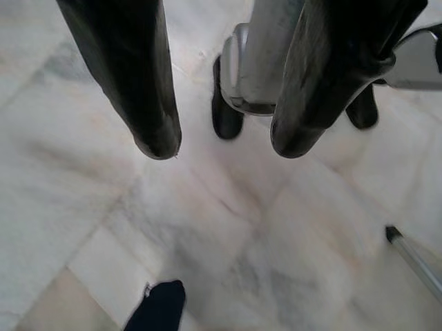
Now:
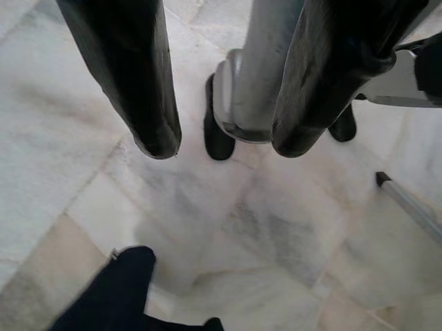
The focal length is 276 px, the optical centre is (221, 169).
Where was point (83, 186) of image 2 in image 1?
[84, 240]
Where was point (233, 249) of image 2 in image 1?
[233, 305]
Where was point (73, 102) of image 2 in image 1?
[76, 156]
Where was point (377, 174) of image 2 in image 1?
[387, 228]
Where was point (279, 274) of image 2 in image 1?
out of view
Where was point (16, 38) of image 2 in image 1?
[23, 94]
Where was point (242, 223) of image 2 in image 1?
[243, 279]
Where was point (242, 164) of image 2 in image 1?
[243, 218]
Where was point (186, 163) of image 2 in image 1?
[187, 216]
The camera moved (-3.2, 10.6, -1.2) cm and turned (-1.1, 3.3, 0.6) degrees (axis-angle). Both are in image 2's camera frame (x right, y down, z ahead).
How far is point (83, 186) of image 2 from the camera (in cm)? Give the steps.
In image 1: (84, 240)
Lens distortion: small
Corrected for the turn = (84, 240) rotated by (1.1, -3.3, -0.6) degrees = (65, 238)
Disparity in y = 238 - 186 = 52 px
Pixels from centre = 238 - 169 = 69 px
Depth = (focal length * move down - pixels from centre * move ahead) / disparity = (276 * 10.6 - 69 * (-1.2)) / 52 = (2925.6 - (-82.8)) / 52 = 3008.4 / 52 = 57.9 cm
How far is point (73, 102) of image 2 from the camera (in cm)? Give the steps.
In image 1: (76, 156)
Lens distortion: small
Corrected for the turn = (76, 156) rotated by (1.1, -3.3, -0.6) degrees = (55, 152)
Disparity in y = 152 - 102 = 50 px
Pixels from centre = 152 - 169 = -17 px
Depth = (focal length * move down - pixels from centre * move ahead) / disparity = (276 * 10.6 - (-17) * (-1.2)) / 50 = (2925.6 - 20.4) / 50 = 2905.2 / 50 = 58.1 cm
